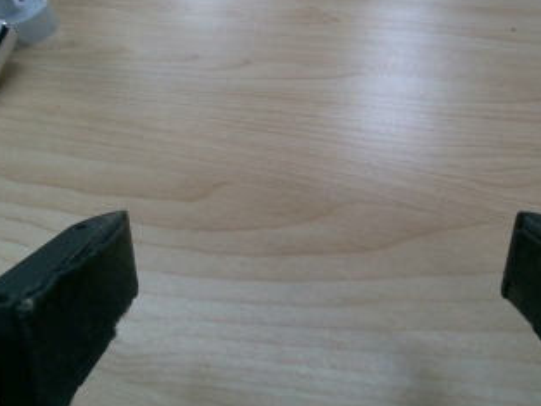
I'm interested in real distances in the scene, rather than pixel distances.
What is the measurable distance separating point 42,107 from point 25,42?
7.4 centimetres

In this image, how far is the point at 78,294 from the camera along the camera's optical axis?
0.225 feet

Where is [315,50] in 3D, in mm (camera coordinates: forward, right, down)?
(232, 28, -95)

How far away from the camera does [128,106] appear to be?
205 millimetres

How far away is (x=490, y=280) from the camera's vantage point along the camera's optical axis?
0.434ft

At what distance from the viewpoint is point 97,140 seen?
190mm

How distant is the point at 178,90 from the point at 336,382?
0.554ft

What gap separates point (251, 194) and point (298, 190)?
2.0 centimetres

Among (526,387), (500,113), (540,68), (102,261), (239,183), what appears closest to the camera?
(102,261)

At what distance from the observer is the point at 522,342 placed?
0.389ft

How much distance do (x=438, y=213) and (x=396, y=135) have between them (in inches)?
1.90

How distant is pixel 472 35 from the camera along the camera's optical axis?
23.6 cm

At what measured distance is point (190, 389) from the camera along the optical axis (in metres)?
0.12

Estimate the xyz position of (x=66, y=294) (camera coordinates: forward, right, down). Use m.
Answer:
(0.065, -0.035, 0.016)

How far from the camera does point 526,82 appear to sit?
204 millimetres

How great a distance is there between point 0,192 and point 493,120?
23.7 centimetres

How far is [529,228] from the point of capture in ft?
0.25

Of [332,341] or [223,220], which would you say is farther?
[223,220]

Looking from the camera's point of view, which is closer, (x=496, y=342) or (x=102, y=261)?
(x=102, y=261)

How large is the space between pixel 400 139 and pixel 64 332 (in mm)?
160

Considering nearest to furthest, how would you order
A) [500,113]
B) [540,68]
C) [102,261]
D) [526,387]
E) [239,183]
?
[102,261] < [526,387] < [239,183] < [500,113] < [540,68]

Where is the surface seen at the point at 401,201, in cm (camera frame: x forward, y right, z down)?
(15.7, 5.6, -0.1)

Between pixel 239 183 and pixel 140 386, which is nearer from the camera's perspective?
pixel 140 386
